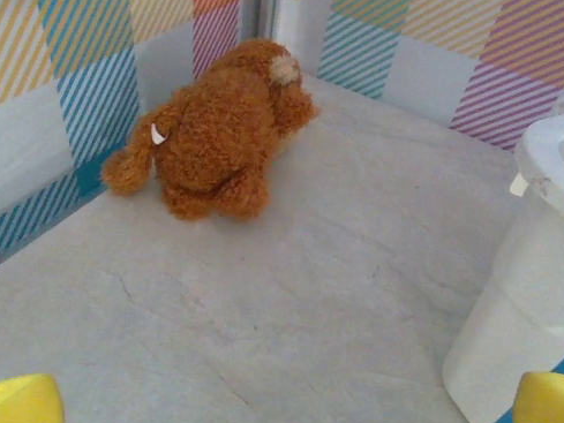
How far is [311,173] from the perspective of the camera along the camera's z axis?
0.42m

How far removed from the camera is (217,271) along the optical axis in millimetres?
326

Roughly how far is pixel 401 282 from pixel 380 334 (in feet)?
0.17

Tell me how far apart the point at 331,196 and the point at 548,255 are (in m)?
0.23

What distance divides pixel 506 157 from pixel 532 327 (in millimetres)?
340

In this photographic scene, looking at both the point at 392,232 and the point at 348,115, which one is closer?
the point at 392,232

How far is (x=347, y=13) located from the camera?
51.9cm

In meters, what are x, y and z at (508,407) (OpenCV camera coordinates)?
(0.115, 0.100, 0.225)

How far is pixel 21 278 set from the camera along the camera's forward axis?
0.987ft

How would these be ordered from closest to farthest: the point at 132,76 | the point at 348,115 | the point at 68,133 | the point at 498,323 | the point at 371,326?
the point at 498,323 < the point at 371,326 < the point at 68,133 < the point at 132,76 < the point at 348,115

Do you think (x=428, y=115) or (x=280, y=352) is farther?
(x=428, y=115)

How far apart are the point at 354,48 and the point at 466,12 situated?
0.13 meters

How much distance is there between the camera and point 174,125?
0.34m

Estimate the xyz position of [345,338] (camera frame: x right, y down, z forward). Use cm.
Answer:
(4.2, 8.4, 29.7)

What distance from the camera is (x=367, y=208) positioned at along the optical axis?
15.67 inches

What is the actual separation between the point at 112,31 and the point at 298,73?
0.16m

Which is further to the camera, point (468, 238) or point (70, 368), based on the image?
point (468, 238)

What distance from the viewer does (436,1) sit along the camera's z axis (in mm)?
469

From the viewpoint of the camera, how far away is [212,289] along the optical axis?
0.31 metres

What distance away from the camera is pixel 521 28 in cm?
44.4

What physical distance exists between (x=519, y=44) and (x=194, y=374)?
0.43 m

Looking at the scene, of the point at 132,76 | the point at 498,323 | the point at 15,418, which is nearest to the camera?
the point at 15,418

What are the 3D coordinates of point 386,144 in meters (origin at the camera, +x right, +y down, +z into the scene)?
(0.110, -0.070, 0.478)
